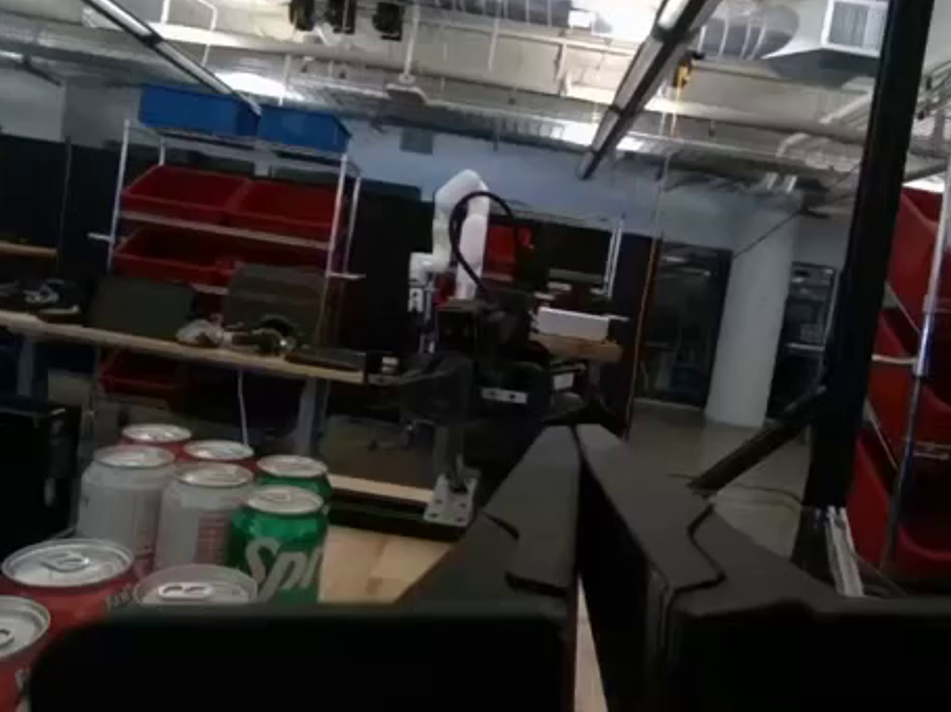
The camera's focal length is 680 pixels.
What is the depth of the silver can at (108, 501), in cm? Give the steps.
Physical span: about 5.6 cm
Edges: (80, 495), (157, 513)
Apparent span = sqrt((157 - 80)^2 + (513 - 495)^2) = 79 px
Depth = focal length * physical span / apparent span = 680 * 5.6 / 79 = 48.2 cm
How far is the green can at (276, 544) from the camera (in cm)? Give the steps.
Physical span: about 6.1 cm
Edges: (228, 544), (322, 544)
Apparent span = 322 - 228 = 94 px
Depth = focal length * physical span / apparent span = 680 * 6.1 / 94 = 44.1 cm
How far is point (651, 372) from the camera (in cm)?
429.7
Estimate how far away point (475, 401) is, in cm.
61.5
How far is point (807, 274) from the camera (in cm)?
432.3
